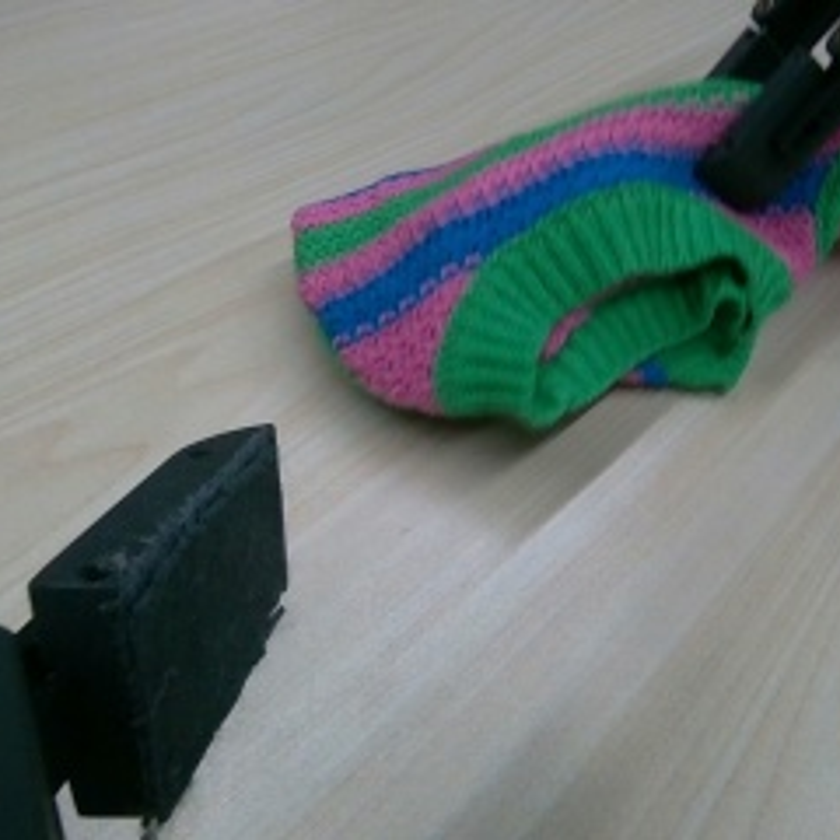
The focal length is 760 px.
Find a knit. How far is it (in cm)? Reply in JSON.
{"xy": [537, 271], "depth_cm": 18.5}
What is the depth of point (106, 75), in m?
0.323
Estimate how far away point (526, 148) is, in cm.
19.9
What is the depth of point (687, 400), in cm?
21.5
